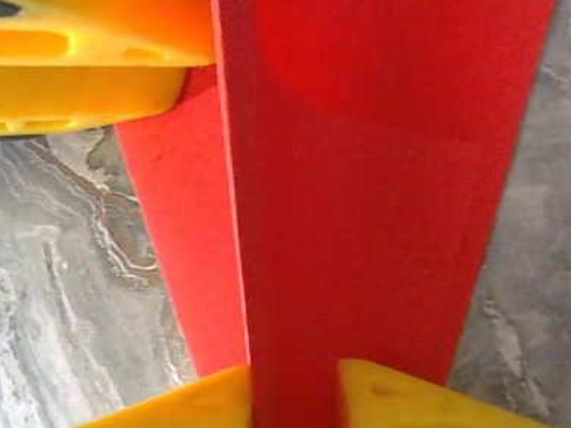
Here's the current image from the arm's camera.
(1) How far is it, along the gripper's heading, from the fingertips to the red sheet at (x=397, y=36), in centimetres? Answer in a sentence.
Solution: The axial distance from the jaws to the red sheet at (x=397, y=36) is 3.1 centimeters.
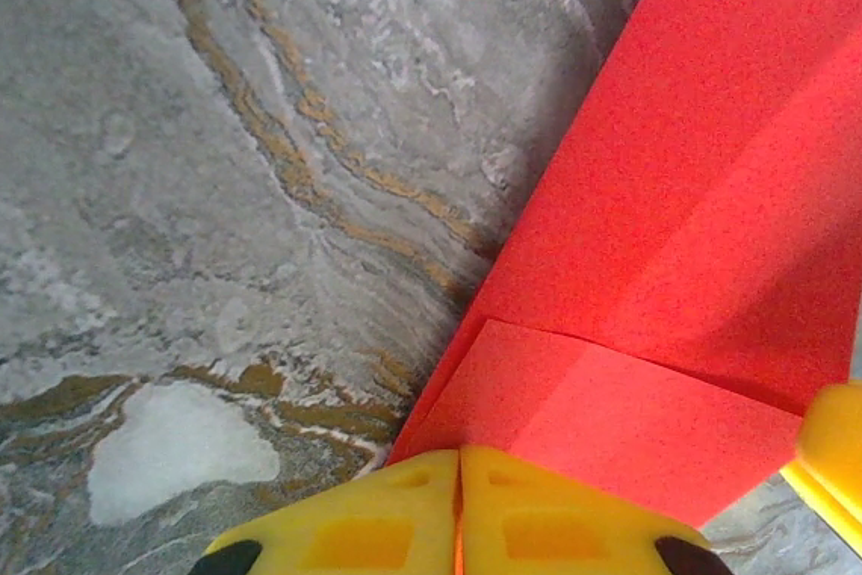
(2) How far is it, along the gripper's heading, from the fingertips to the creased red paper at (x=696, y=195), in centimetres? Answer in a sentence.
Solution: The axial distance from the jaws to the creased red paper at (x=696, y=195) is 2.3 centimeters.
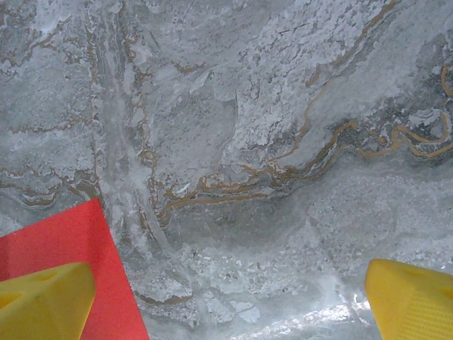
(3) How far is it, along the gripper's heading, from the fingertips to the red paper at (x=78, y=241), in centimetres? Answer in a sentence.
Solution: The axial distance from the jaws to the red paper at (x=78, y=241) is 7.8 centimeters.
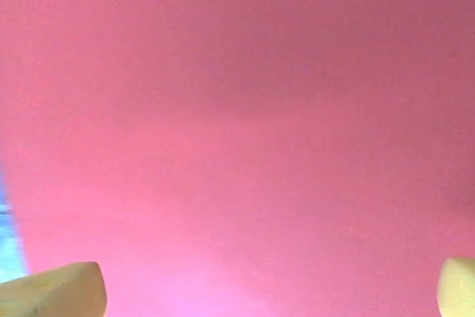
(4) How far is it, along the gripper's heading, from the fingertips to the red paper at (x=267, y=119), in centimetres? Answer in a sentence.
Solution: The axial distance from the jaws to the red paper at (x=267, y=119) is 4.2 centimeters.
